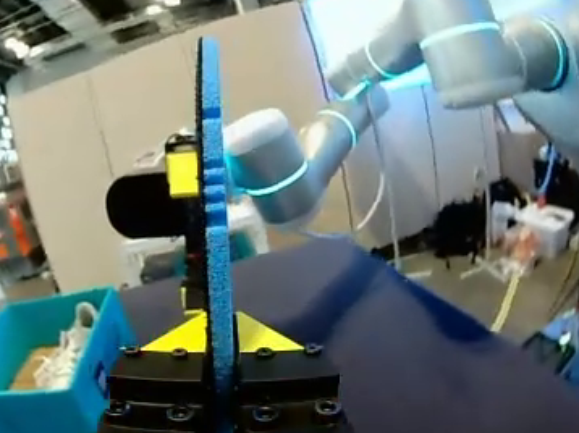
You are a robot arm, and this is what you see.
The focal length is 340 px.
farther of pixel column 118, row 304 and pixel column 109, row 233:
pixel column 109, row 233
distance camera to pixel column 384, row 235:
249 centimetres
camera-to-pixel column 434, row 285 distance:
206 centimetres
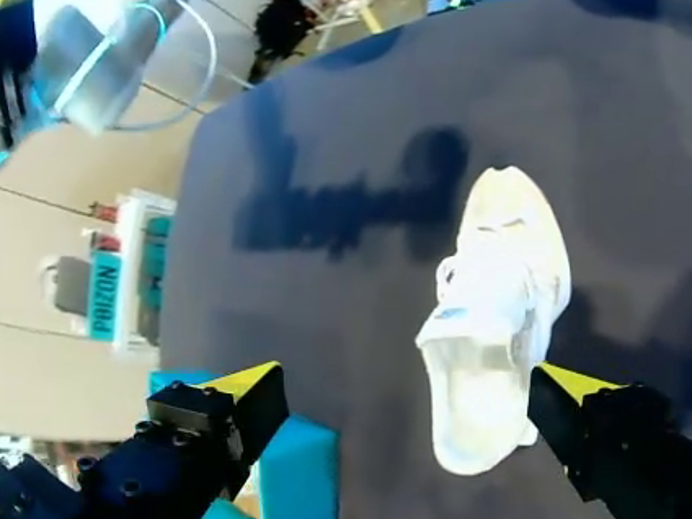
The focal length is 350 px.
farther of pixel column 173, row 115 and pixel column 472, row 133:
pixel column 173, row 115
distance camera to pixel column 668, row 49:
22 centimetres
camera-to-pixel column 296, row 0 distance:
197 centimetres
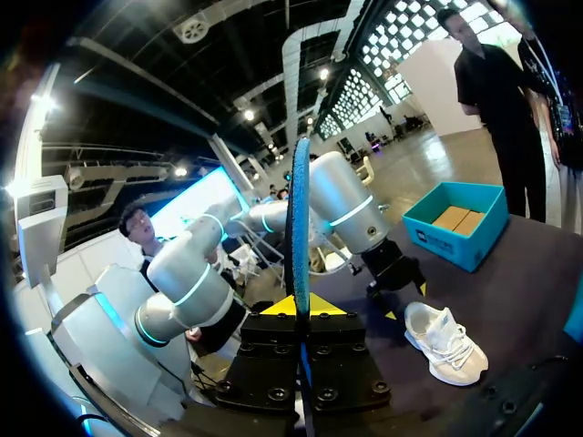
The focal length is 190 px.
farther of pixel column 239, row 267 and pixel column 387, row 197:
pixel column 239, row 267
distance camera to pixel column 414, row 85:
384 centimetres
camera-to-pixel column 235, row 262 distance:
409 centimetres
